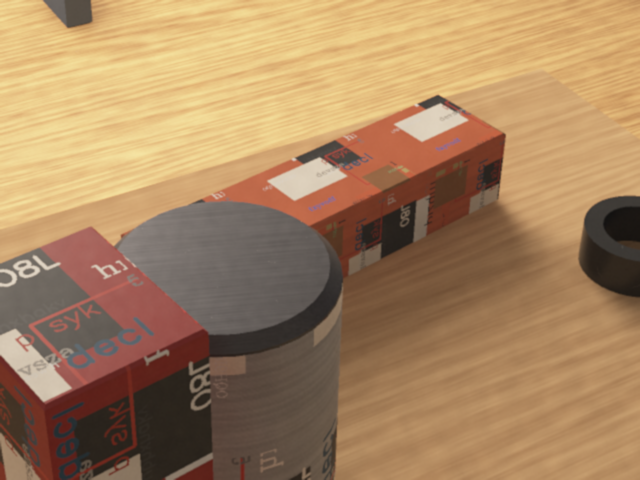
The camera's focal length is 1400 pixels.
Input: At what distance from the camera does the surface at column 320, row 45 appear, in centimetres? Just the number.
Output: 240.4
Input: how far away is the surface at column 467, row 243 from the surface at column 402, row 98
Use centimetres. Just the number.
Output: 166.8
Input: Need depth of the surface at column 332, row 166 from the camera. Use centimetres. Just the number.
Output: 59.9
